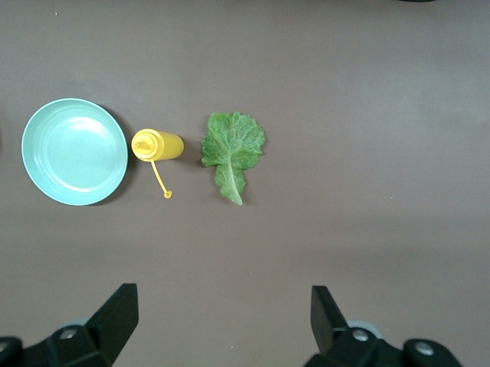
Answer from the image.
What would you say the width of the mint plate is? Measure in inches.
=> 7.7 inches
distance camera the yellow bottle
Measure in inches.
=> 16.6 inches
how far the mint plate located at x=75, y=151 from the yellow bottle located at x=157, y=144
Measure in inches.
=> 9.8 inches
